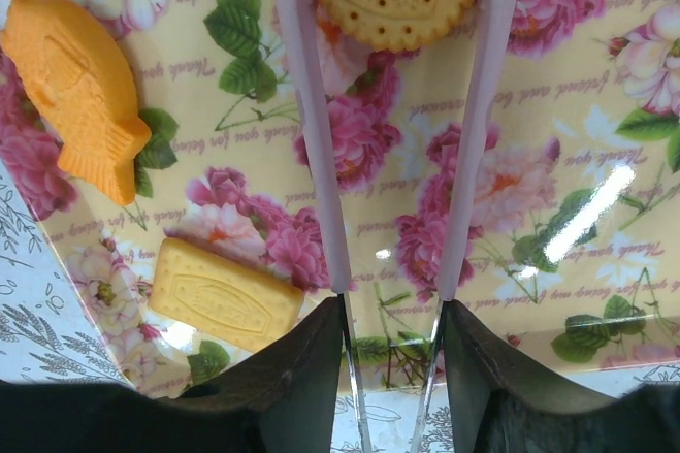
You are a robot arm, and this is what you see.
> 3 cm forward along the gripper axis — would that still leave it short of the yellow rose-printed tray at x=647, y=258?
No
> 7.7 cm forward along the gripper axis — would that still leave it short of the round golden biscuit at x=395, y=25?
No
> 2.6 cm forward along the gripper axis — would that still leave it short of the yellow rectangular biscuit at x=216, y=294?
No
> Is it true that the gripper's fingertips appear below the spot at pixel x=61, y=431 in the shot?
No
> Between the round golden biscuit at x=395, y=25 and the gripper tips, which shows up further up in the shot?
The round golden biscuit at x=395, y=25
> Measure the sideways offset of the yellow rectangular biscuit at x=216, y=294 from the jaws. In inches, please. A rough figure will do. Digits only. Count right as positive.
-3
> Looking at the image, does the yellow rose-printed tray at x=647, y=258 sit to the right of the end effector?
Yes
